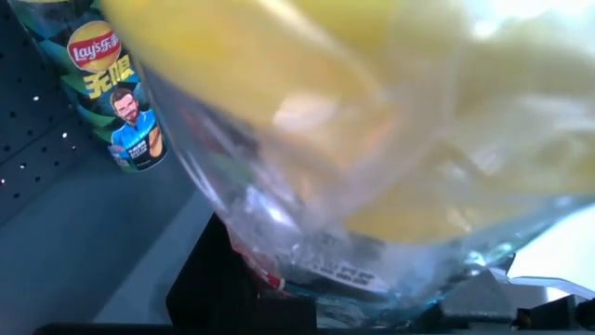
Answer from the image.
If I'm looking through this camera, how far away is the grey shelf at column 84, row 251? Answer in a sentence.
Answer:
Its depth is about 29.9 cm.
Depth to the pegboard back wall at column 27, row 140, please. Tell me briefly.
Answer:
Around 31.8 cm.
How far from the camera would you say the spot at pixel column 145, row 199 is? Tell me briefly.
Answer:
34.1 cm or so.
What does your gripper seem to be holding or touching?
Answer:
It seems to be holding a shiny, clear plastic package with yellow on it.
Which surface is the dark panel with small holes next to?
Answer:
a plain grey shelf surface
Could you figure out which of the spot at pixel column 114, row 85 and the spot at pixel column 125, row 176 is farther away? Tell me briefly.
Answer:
Probably the spot at pixel column 125, row 176.
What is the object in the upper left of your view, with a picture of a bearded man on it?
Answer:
It is a Lay's snack canister.
